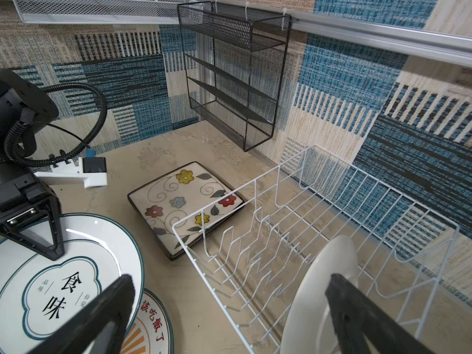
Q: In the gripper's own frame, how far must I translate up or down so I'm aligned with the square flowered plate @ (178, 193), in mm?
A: The TCP, moving up or down in the gripper's frame to center on the square flowered plate @ (178, 193), needs to go 185 mm down.
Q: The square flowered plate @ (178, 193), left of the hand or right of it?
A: Left, as far as I can tell.
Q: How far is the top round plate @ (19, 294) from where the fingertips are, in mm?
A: The fingertips are 326 mm from the top round plate @ (19, 294).
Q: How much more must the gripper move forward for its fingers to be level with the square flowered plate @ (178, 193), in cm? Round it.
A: I'd say 38 cm.
